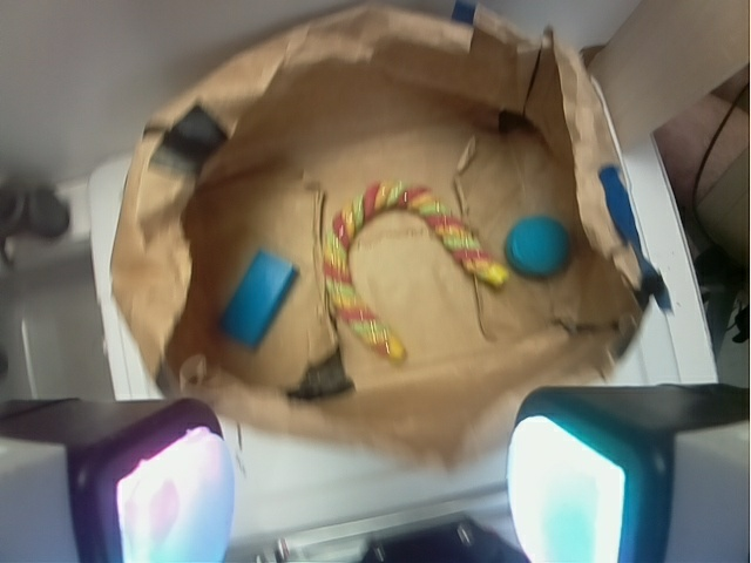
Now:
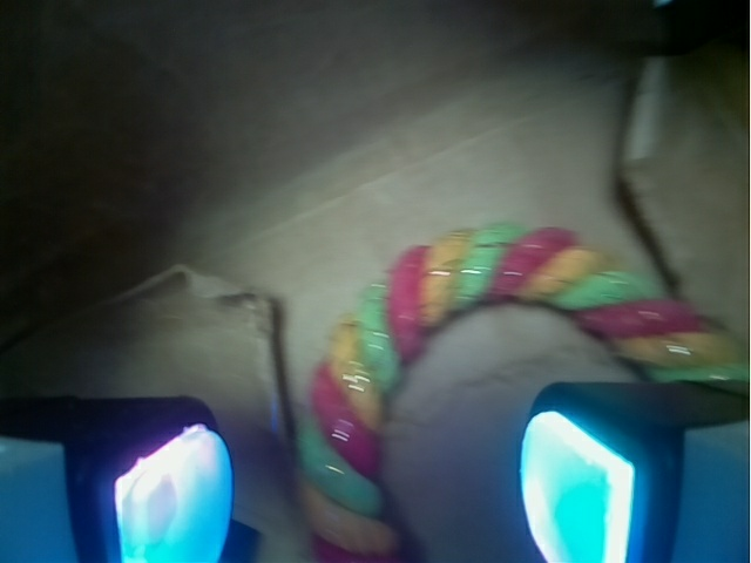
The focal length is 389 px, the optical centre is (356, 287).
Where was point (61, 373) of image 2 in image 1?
[234, 201]
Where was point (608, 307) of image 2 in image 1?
[432, 213]
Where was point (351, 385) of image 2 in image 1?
[346, 222]
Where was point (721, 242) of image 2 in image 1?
[487, 205]
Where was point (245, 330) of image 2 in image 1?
[313, 201]
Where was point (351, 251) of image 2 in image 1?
[355, 180]
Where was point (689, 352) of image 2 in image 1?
[451, 231]
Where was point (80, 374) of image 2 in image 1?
[243, 203]
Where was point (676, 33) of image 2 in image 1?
[500, 122]
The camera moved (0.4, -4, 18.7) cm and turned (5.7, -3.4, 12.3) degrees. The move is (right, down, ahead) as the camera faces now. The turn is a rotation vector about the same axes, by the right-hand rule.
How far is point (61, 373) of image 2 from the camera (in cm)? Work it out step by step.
Match in image 1: (234, 201)
Lens distortion: too large to triangulate
Estimated depth ≈ 10.5 cm
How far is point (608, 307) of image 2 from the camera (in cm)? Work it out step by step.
Match in image 1: (432, 213)
Lens distortion: too large to triangulate
Estimated depth ≈ 8.2 cm
